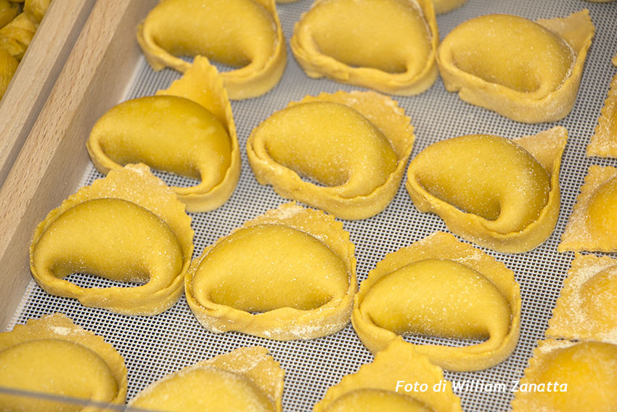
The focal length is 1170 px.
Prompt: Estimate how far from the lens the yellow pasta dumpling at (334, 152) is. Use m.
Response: 0.429 m

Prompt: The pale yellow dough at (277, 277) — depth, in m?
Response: 0.403 m

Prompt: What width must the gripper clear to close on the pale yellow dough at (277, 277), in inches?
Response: 2.3 in

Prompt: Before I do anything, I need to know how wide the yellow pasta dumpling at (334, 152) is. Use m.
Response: 0.061 m

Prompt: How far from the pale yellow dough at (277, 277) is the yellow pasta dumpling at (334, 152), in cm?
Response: 5.5 cm

